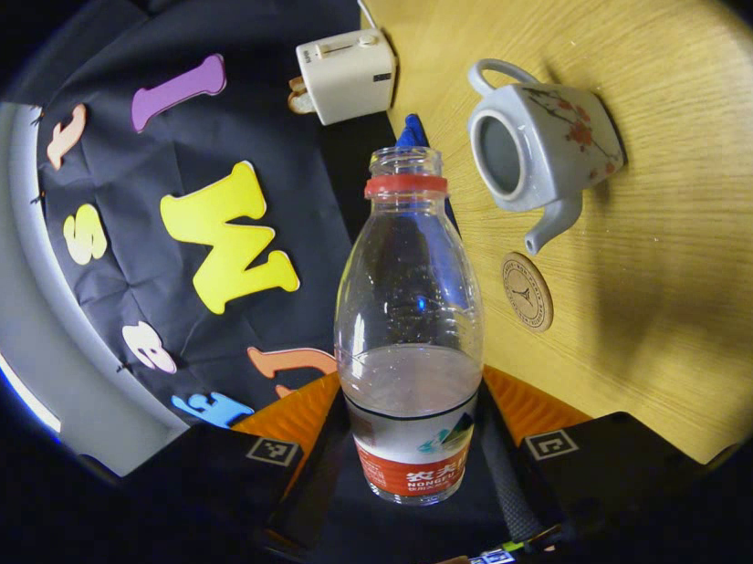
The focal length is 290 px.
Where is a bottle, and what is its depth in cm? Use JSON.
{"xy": [409, 317], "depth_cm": 9.2}
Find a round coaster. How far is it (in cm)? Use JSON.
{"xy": [527, 289], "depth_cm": 31.5}
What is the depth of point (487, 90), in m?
0.139
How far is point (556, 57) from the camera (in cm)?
13.8
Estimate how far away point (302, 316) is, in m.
0.633
